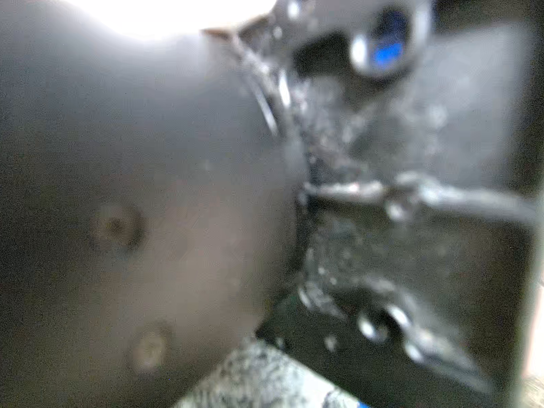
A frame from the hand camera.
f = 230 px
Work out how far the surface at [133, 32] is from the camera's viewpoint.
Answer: 1.3in or so.
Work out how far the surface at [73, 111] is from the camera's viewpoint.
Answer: 1.1in or so.
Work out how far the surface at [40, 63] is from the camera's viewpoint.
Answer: 1.0in or so.
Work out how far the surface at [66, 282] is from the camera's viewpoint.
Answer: 1.3in or so.
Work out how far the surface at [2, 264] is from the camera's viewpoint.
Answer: 1.1in or so.
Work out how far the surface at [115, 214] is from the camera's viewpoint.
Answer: 1.2in or so.
